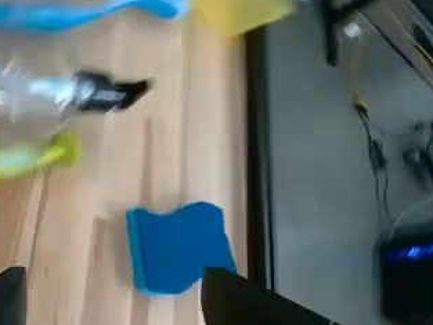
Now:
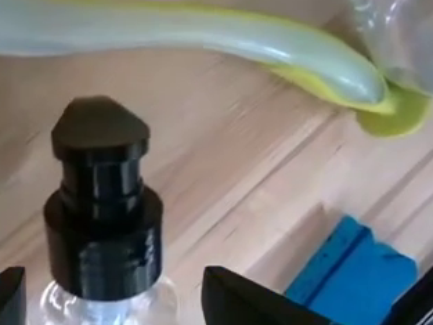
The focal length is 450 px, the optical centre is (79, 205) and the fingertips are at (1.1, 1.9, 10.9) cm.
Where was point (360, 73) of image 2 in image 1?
[15, 151]
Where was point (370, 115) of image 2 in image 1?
[61, 158]
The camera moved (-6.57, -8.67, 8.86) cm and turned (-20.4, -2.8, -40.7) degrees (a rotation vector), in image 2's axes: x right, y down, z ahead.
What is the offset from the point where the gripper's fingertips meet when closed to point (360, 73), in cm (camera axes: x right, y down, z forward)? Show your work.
In image 1: (15, 151)
Lens distortion: small
Without the rotation = (15, 151) rotated by (20.4, 2.8, 40.7) degrees = (146, -38)
Shift in x = 146 - 360 = -214 px
Pixels from centre = 146 - 79 = 67 px
Depth = (focal length * move right - pixels from centre * move ahead) / shift = (450 * (-6.57) - 67 * 8.86) / (-214) = (-2956.5 - 593.62) / (-214) = -3550.12 / (-214) = 16.6 cm
Right of the camera = (x - centre x) * depth / focal length = (360 - 79) * 16.6 / 450 = 10.4 cm
Down from the camera = (y - centre y) * depth / focal length = (73 - 205) * 16.6 / 450 = -4.9 cm
From the fingertips = (right, down, depth) - fingertips = (10.4, -4.9, 16.6) - (1.1, 1.9, 10.9) = (9.3, -6.8, 5.7) cm
Is that point where the fingertips would close? no
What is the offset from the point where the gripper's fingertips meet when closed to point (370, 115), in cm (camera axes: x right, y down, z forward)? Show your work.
In image 1: (61, 158)
Lens distortion: small
Without the rotation = (61, 158) rotated by (20.4, 2.8, 40.7) degrees = (179, 4)
Shift in x = 179 - 370 = -191 px
Pixels from centre = 179 - 79 = 100 px
Depth = (focal length * move right - pixels from centre * move ahead) / shift = (450 * (-6.57) - 100 * 8.86) / (-191) = (-2956.5 - 886) / (-191) = -3842.5 / (-191) = 20.1 cm
Right of the camera = (x - centre x) * depth / focal length = (370 - 79) * 20.1 / 450 = 13.0 cm
Down from the camera = (y - centre y) * depth / focal length = (115 - 205) * 20.1 / 450 = -4.0 cm
From the fingertips = (right, down, depth) - fingertips = (13.0, -4.0, 20.1) - (1.1, 1.9, 10.9) = (11.9, -5.9, 9.2) cm
Is that point where the fingertips would close? no
